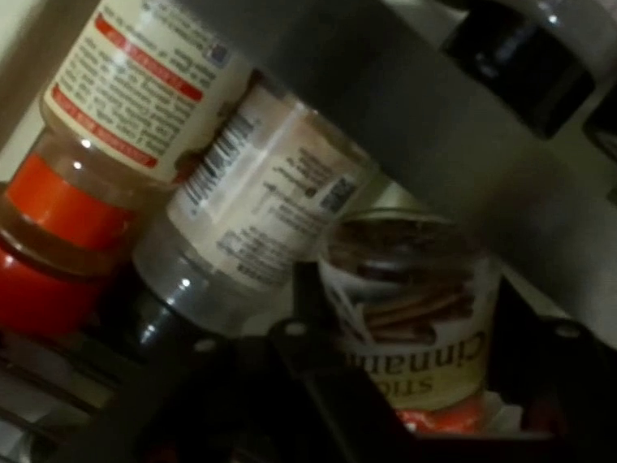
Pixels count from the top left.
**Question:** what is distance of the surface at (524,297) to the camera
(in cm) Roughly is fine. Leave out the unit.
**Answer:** 15

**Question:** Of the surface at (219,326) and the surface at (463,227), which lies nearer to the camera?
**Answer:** surface at (463,227)

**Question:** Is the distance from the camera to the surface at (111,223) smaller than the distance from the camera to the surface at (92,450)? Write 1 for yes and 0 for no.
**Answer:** 0

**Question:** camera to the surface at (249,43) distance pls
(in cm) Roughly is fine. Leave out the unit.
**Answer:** 11

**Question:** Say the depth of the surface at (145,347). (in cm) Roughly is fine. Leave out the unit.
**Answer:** 17

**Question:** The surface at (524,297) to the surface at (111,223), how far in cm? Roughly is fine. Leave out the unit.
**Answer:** 11

